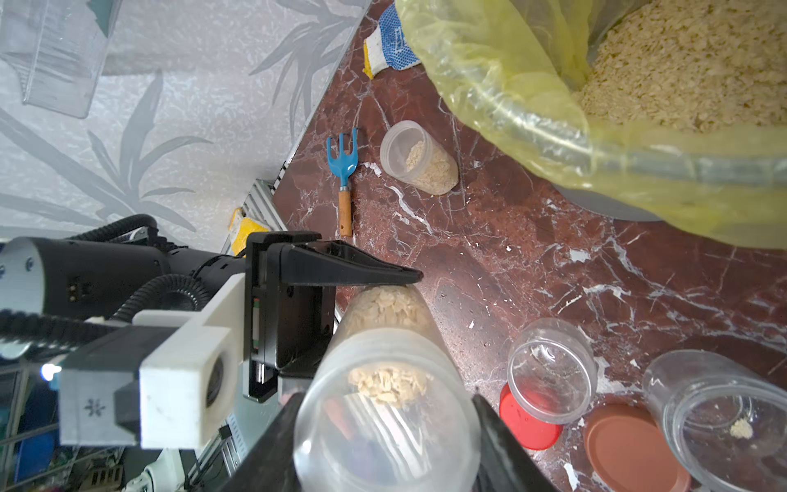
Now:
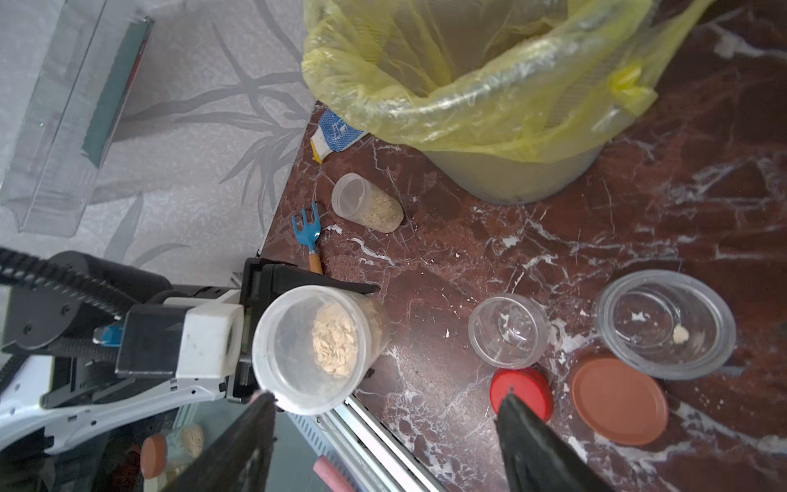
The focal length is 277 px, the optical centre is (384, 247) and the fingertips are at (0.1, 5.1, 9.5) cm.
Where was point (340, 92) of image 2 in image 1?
[457, 62]
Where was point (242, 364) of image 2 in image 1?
[255, 362]
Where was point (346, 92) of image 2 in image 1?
[467, 66]
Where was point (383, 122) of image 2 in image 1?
[512, 138]
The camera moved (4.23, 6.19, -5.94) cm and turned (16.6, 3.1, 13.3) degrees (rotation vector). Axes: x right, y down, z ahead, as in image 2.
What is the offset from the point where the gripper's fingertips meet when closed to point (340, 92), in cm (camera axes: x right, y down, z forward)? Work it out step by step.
In image 1: (457, 62)
Lens distortion: small
Without the rotation = (457, 62) rotated by (-16.6, -3.1, -13.3) degrees = (403, 154)
Shift in x = 403 - 340 = 63 px
Pixels from centre = 403 - 384 = 19 px
Depth = (focal length * move right - pixels from centre * move ahead) / shift = (277 * 4.23 - 19 * (-5.94)) / 63 = (1171.71 - (-112.86)) / 63 = 1284.57 / 63 = 20.4 cm
Right of the camera ≈ -3.2 cm
Down from the camera ≈ -10.8 cm
From the fingertips = (right, down, depth) - fingertips = (-3.2, -10.8, 20.4) - (0.1, 5.1, 9.5) = (-3.3, -15.9, 10.9) cm
Would the fingertips close on that exact spot? no
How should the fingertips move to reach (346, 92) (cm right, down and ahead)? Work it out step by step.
In image 1: (467, 66)
Lens distortion: small
Without the rotation = (467, 66) rotated by (-16.6, -3.1, -13.3) degrees = (412, 155)
Shift in x = 412 - 346 = 66 px
Pixels from centre = 412 - 384 = 28 px
Depth = (focal length * move right - pixels from centre * move ahead) / shift = (277 * 4.23 - 28 * (-5.94)) / 66 = (1171.71 - (-166.32)) / 66 = 1338.03 / 66 = 20.3 cm
Right of the camera ≈ -2.8 cm
Down from the camera ≈ -10.6 cm
From the fingertips = (right, down, depth) - fingertips = (-2.8, -10.6, 20.3) - (0.1, 5.1, 9.5) = (-2.9, -15.7, 10.8) cm
Would the fingertips close on that exact spot? no
